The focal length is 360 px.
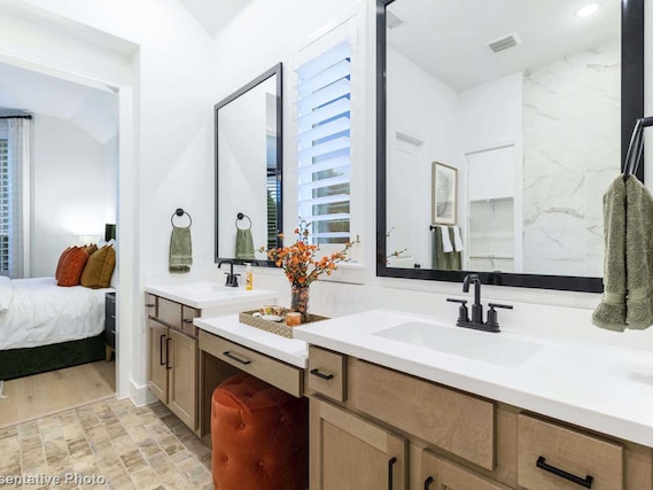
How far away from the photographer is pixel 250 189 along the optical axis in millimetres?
2444

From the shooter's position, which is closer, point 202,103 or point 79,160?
point 202,103

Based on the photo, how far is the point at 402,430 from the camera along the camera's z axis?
982 millimetres

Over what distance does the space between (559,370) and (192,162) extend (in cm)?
267

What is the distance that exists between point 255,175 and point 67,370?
99.4 inches

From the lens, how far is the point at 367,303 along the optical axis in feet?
5.56

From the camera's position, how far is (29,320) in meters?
2.88

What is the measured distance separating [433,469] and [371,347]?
331 mm

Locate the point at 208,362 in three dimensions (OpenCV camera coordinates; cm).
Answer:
(-64, 64, 192)

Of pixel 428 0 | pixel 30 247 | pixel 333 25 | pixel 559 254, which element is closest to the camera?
pixel 559 254

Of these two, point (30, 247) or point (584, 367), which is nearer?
point (584, 367)

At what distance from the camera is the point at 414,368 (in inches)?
36.2

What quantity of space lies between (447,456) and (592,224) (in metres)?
0.81

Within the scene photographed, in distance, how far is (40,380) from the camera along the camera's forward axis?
113 inches

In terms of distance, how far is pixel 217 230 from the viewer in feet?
9.24

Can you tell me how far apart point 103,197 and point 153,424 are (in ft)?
14.6

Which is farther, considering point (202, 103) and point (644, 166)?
point (202, 103)

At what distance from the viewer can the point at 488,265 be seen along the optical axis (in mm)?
1334

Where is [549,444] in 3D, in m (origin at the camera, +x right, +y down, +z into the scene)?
(0.44, 0.40, 0.73)

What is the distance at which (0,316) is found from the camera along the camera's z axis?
275 centimetres

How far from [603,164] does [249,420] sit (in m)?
1.55

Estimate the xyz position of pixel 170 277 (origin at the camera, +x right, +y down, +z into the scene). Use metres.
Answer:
(-1.18, 0.24, 2.66)

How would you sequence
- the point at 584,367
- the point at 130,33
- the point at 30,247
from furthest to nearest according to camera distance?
the point at 30,247 > the point at 130,33 > the point at 584,367
